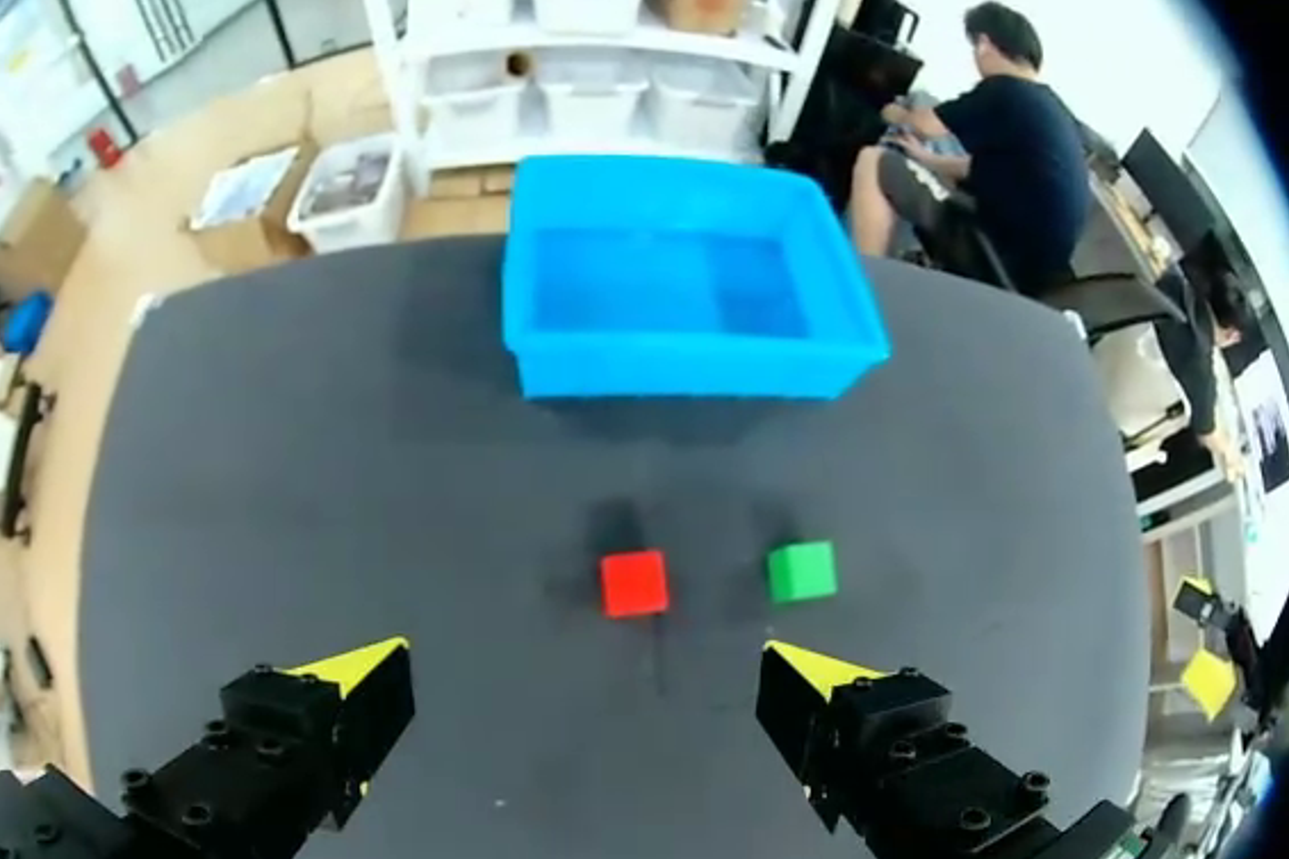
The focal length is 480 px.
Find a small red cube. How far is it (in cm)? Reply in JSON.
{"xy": [634, 579], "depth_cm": 23.9}
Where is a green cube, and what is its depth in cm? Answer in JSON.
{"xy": [800, 568], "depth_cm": 24.4}
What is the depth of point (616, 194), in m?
0.313
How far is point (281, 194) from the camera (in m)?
0.997
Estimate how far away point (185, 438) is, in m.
0.272
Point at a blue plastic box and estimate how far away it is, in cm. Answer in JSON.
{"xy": [663, 276], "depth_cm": 33.3}
